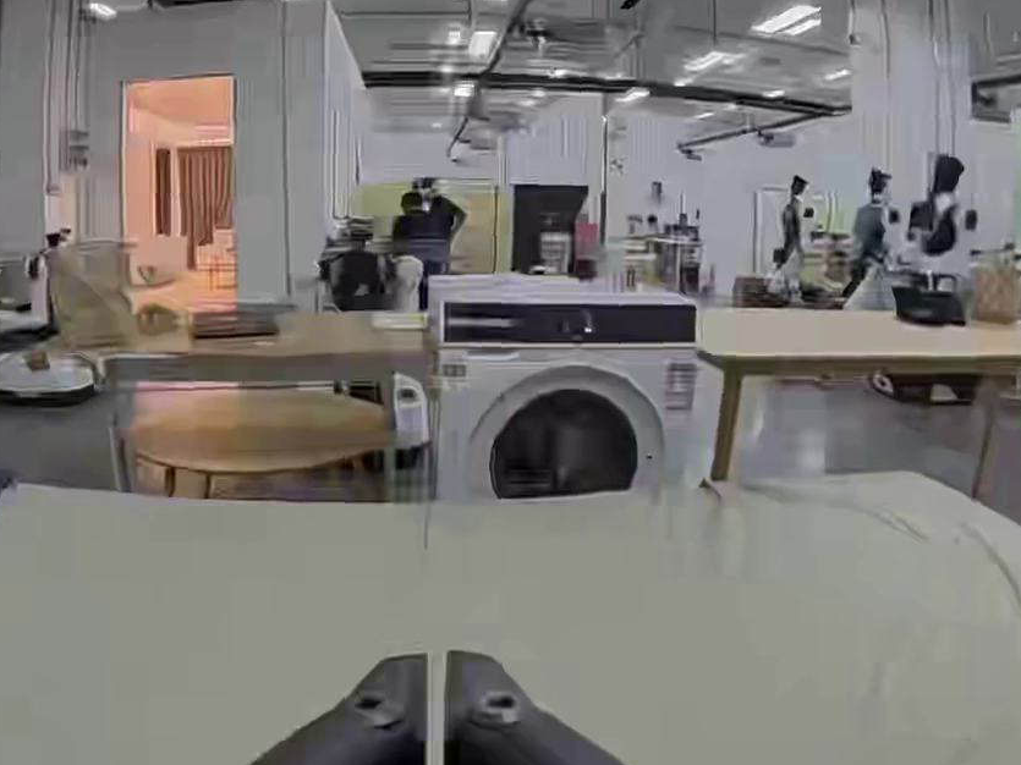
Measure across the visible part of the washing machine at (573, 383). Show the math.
Physical size: about 58.3 cm
Edges: (437, 387), (696, 381)
Size in pixels = sqrt((696 - 437)^2 + (387 - 381)^2) = 259 px
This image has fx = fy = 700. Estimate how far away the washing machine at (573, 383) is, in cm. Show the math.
Depth = focal length * physical size / size in pixels = 700 * 58.3 / 259 = 157.6 cm
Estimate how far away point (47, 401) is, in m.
3.58
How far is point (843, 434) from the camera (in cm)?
316.8
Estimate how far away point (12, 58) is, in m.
5.04
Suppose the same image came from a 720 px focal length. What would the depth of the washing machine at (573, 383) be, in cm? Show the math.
Depth = focal length * physical size / size in pixels = 720 * 58.3 / 259 = 162.1 cm
